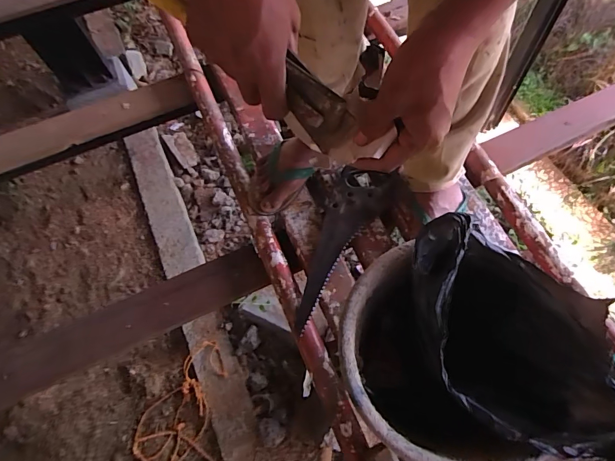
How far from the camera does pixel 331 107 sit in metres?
0.353

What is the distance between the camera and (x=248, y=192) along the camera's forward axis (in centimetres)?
78.2

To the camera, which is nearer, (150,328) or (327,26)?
(327,26)

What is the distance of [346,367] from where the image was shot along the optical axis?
45.3 cm

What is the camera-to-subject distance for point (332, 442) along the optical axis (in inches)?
51.71

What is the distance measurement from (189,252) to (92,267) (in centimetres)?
44.5

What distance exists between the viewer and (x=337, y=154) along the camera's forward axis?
15.33 inches

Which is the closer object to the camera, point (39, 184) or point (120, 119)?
point (120, 119)

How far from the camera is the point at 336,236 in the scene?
722mm

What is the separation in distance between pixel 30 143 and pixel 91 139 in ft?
0.384

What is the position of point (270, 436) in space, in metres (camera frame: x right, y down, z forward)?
(-0.126, 0.739, 1.433)

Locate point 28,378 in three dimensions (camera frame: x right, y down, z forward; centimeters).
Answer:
(-46.5, 24.8, 70.2)

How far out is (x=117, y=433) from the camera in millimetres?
1541

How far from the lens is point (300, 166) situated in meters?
0.737

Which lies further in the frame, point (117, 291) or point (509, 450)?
point (117, 291)

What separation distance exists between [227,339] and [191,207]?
0.723 metres

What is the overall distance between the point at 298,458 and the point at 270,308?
0.559 metres

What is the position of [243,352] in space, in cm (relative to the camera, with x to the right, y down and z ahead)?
(-24.8, 48.6, 159.2)

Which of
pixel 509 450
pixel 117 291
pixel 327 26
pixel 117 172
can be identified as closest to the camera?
pixel 509 450

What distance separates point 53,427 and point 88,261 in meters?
0.674

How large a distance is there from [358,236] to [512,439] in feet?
1.336

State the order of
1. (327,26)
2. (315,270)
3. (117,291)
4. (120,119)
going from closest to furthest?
(327,26) → (315,270) → (120,119) → (117,291)

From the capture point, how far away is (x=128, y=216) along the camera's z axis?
1.965 metres
